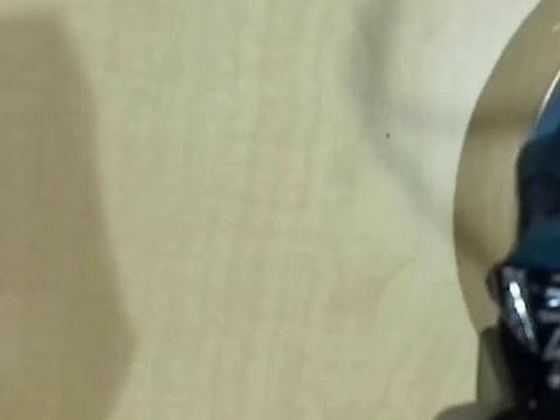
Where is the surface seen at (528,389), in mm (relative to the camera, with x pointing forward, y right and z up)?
(138, 39, -28)

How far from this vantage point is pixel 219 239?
1.029 feet

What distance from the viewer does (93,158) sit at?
30.5cm

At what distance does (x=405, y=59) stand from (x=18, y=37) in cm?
12.4

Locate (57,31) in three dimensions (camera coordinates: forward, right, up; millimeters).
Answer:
(299, -68, 55)

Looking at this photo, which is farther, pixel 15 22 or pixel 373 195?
pixel 373 195

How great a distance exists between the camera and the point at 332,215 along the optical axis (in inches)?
12.51

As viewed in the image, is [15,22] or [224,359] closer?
[15,22]

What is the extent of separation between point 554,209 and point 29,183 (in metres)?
0.204

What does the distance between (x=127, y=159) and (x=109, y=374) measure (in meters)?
0.074

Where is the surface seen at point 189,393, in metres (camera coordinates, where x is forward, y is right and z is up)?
(0.320, -0.032, -0.065)

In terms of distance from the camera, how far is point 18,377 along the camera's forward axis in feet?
1.022

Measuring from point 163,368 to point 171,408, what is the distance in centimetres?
1.5

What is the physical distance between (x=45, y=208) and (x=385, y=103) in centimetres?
11.8

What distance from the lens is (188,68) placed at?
0.305 meters

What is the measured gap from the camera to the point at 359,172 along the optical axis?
0.317 m

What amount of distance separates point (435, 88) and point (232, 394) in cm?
12.8

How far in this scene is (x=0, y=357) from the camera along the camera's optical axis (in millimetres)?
310

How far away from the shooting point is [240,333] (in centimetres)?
31.9

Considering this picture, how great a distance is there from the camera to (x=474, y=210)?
1.063ft
